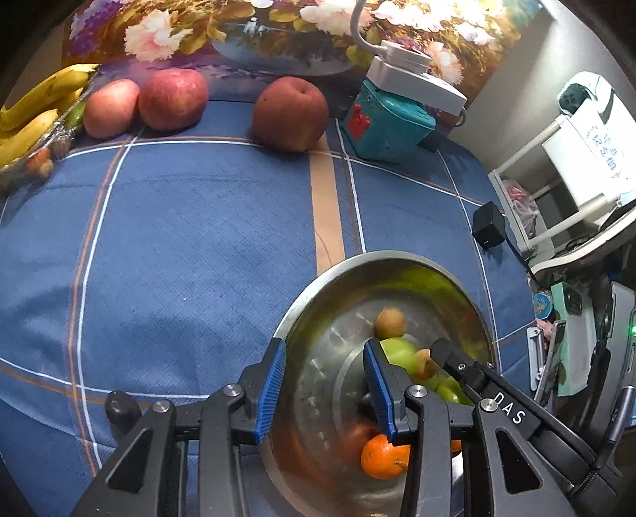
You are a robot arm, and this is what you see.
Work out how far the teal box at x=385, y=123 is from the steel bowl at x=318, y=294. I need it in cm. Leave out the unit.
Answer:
19.7
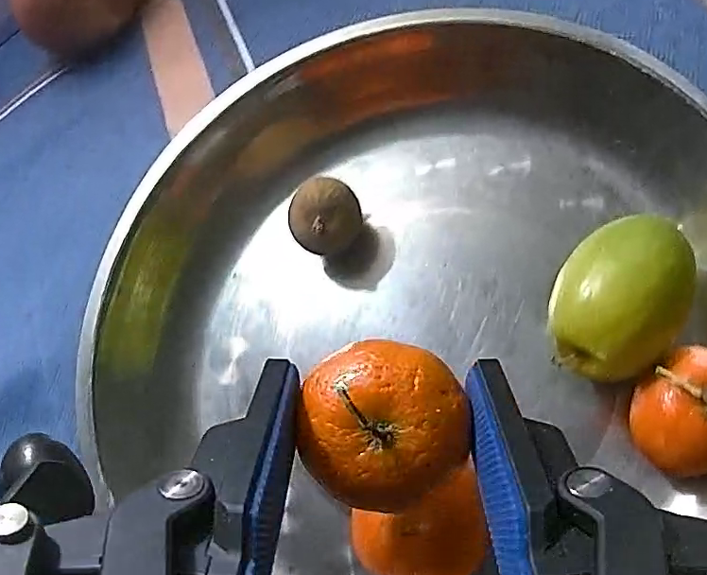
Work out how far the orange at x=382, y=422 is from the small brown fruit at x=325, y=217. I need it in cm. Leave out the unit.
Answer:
9.6
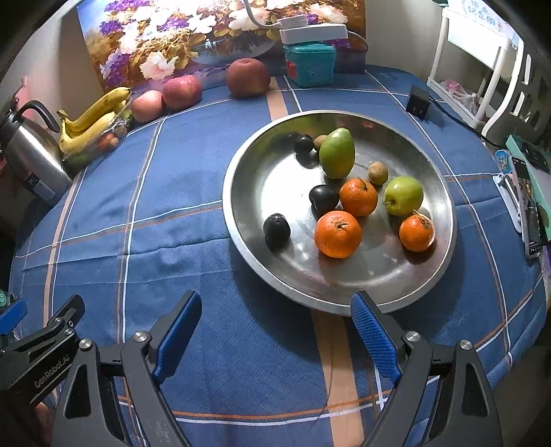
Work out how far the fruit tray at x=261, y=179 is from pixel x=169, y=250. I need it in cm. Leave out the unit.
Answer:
12.4
